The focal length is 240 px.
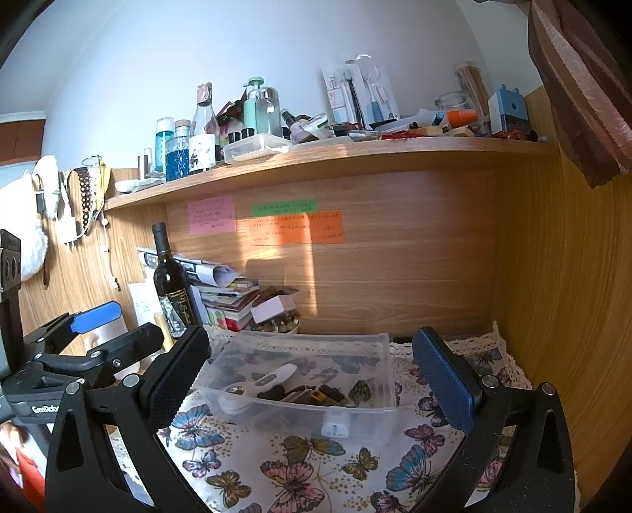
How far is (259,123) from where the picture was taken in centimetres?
34.9

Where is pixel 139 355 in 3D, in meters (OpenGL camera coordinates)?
(-0.098, -0.053, -0.106)

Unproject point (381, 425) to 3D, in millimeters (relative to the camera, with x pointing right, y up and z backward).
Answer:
(81, -187, -224)

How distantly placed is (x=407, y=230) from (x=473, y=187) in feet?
0.520

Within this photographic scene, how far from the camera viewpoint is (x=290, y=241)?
497mm

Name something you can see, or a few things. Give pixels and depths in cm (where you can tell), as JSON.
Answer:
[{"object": "butterfly-print cloth", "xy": [300, 466], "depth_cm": 21.2}, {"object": "white forehead thermometer", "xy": [269, 379], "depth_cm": 34.8}, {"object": "dark wine bottle", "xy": [172, 284], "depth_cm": 38.9}, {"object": "crowded shelf", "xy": [316, 158], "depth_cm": 23.5}, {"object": "clear plastic bin", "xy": [379, 355]}]

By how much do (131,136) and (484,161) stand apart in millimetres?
746

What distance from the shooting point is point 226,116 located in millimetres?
384

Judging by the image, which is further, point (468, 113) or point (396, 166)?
point (396, 166)

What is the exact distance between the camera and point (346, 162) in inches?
10.36

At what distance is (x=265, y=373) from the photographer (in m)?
0.392

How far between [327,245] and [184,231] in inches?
14.60

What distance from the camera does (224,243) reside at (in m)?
0.544

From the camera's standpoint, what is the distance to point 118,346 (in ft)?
0.317

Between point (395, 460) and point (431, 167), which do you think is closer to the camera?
point (395, 460)

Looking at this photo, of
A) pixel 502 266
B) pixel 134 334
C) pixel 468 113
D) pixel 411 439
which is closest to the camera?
pixel 134 334

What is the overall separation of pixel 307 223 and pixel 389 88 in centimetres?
30.6

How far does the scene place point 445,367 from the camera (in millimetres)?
73
